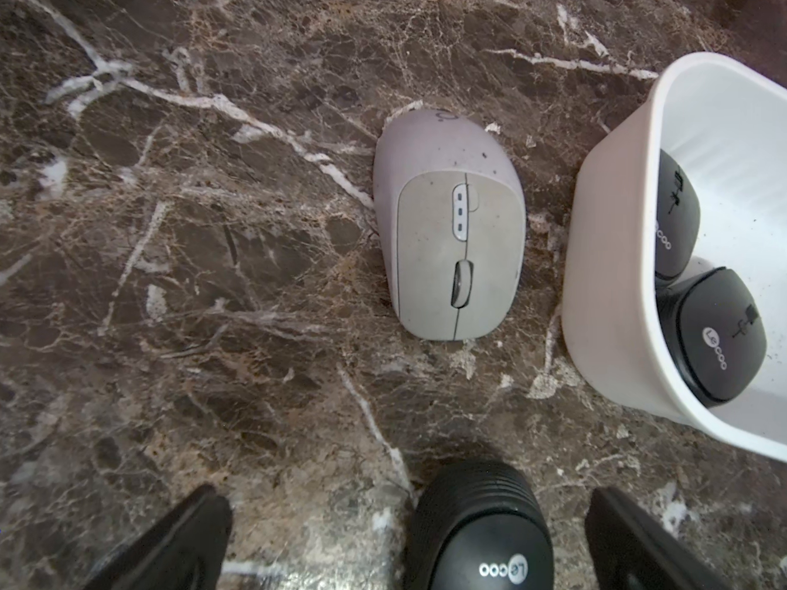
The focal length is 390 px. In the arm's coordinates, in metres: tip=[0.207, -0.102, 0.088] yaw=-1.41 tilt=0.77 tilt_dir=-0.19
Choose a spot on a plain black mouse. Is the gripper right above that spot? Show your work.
Plain black mouse: at (711, 320)
Going straight down, the gripper lands at: (349, 455)
Error right in the image ≈ 0.176 m
Error up in the image ≈ 0.056 m
Image right, in the arm's axes = (cos(yaw), sin(yaw)) = (cos(-1.41), sin(-1.41)) = (0.160, -0.987)
Image up, in the arm's axes = (-sin(yaw), cos(yaw)) = (0.987, 0.160)
Move = error right × image right + error up × image up = 0.176 × (0.160, -0.987) + 0.056 × (0.987, 0.160) = (0.083, -0.165) m
New position = tip + move = (0.207, -0.102) + (0.083, -0.165) = (0.290, -0.267) m
Distance to move = √(0.083² + (-0.165)²) = 0.185 m
Lined up (within 0.02 m)? 0.185 ≥ 0.02, so no
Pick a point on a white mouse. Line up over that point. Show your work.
White mouse: at (449, 203)
Going straight down, the gripper lands at: (349, 455)
Error right in the image ≈ 0.030 m
Error up in the image ≈ 0.094 m
Image right, in the arm's axes = (cos(yaw), sin(yaw)) = (cos(-1.41), sin(-1.41)) = (0.160, -0.987)
Image up, in the arm's axes = (-sin(yaw), cos(yaw)) = (0.987, 0.160)
Move = error right × image right + error up × image up = 0.030 × (0.160, -0.987) + 0.094 × (0.987, 0.160) = (0.098, -0.015) m
New position = tip + move = (0.207, -0.102) + (0.098, -0.015) = (0.305, -0.117) m
Distance to move = √(0.098² + (-0.015)²) = 0.099 m
Lined up before moving (within 0.02 m)? 0.099 ≥ 0.02, so no
